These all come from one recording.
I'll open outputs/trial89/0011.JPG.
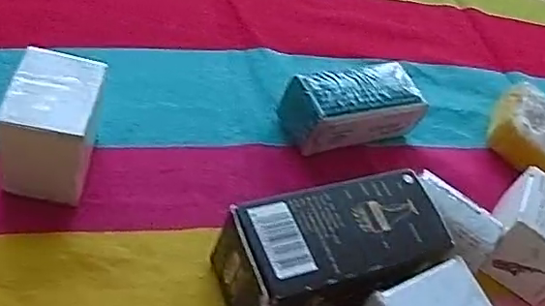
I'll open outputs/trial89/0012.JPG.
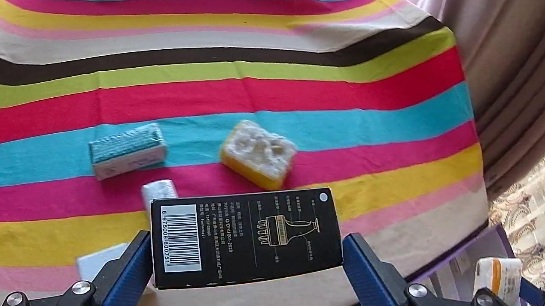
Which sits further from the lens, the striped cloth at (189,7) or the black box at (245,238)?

striped cloth

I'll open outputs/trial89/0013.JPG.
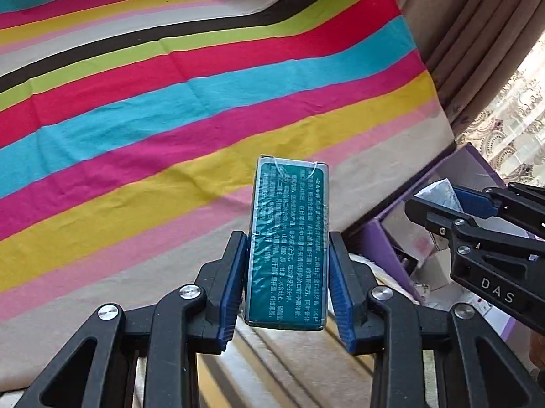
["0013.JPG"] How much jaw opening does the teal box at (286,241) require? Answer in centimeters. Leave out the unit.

3.0

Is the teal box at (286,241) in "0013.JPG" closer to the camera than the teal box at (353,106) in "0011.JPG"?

yep

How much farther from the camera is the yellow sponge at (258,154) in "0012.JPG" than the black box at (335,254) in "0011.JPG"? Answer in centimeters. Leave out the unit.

3.6

